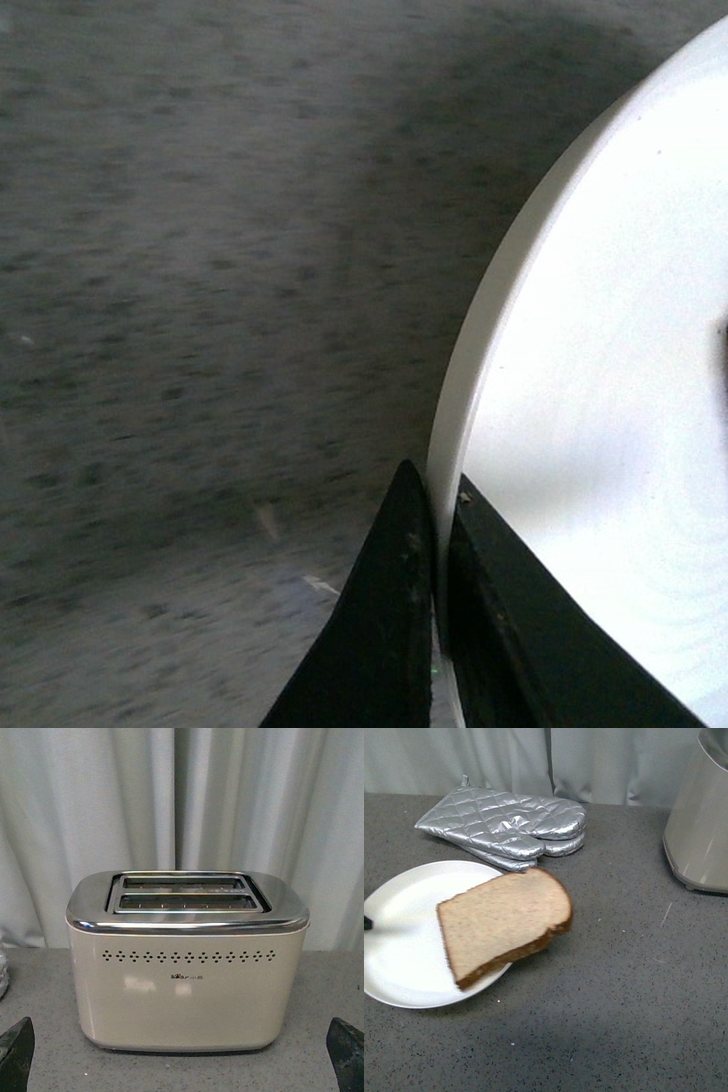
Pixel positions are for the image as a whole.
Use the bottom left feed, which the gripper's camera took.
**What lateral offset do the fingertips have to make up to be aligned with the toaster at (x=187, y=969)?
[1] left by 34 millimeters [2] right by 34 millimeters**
2

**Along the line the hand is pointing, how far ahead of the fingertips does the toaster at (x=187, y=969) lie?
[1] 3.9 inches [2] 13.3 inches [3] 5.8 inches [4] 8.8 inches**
4

